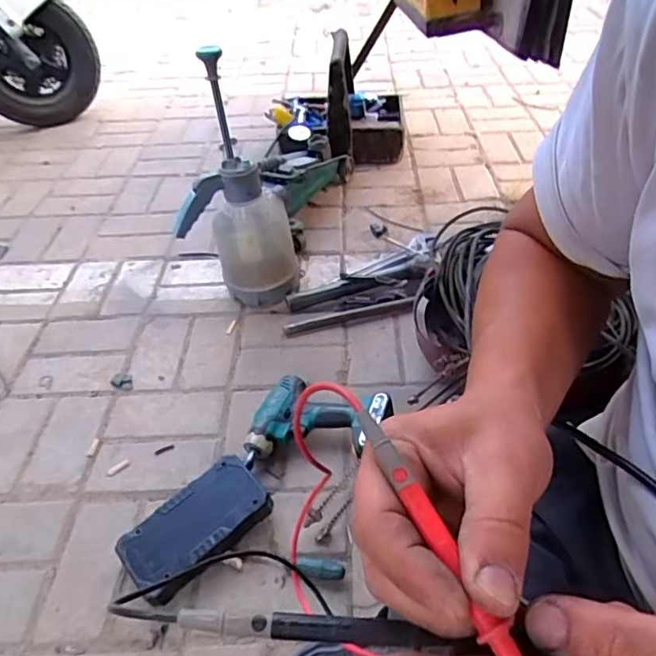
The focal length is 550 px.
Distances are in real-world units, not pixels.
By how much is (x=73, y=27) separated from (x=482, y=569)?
193.0 cm

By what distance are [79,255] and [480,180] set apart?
3.265ft

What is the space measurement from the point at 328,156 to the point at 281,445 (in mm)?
810

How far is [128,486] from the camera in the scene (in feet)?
2.700

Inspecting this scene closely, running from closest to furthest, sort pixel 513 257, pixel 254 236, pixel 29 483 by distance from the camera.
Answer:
pixel 513 257 < pixel 29 483 < pixel 254 236

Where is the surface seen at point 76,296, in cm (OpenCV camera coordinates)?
(-51.7, -6.4, 114.3)

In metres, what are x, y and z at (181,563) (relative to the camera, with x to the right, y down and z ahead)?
(-0.185, 0.299, 0.702)

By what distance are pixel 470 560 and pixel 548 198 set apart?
25.9 centimetres

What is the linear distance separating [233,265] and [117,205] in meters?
0.531

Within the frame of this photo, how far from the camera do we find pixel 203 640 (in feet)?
2.169

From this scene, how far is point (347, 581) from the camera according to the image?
0.707 m

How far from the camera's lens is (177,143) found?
1659 mm

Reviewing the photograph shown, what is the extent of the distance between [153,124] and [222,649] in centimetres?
154.4

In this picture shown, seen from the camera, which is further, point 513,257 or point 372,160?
point 372,160

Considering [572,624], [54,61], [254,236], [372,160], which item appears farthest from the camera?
[54,61]

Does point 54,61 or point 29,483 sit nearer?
point 29,483

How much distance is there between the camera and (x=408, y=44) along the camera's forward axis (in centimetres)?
212.5

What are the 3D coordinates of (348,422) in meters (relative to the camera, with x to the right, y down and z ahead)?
(0.032, 0.145, 0.847)

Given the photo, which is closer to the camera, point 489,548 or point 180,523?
point 489,548

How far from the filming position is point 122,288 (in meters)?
1.159

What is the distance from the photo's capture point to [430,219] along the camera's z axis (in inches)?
51.38

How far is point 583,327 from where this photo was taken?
1.206 ft

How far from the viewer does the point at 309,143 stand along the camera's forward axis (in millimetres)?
1388
